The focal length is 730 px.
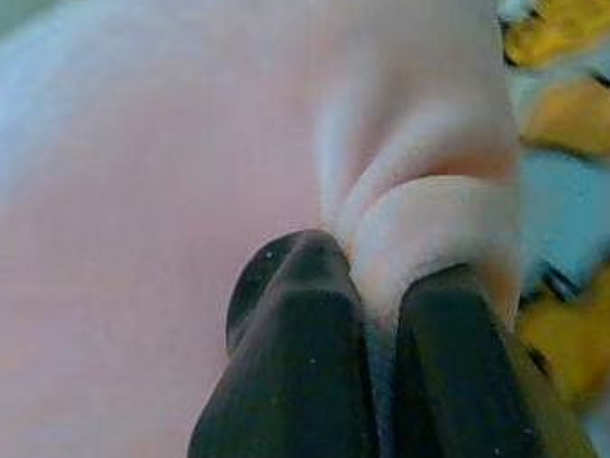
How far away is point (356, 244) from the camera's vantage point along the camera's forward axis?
0.294 feet

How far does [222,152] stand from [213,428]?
0.080 meters

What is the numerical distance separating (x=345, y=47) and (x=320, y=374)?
0.297ft

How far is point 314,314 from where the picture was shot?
2.81 inches

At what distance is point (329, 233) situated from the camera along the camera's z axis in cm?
9.9

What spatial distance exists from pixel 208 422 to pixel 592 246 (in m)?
0.277

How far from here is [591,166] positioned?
1.143ft

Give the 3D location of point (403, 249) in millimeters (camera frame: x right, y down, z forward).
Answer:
(11, 2, 84)

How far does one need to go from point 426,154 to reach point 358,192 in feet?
0.040

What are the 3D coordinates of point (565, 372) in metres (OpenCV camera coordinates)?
(0.097, 0.054, 0.276)

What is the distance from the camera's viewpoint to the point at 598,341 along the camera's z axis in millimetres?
276

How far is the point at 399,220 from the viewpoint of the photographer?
8.8cm

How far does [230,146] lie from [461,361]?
0.269ft

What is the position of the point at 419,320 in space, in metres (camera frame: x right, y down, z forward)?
(0.011, 0.009, 0.072)

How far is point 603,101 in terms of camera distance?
1.243ft

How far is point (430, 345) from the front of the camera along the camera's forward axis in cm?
6.9

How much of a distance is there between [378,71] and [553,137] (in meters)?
0.278

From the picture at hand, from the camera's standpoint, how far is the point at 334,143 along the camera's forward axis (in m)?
0.121
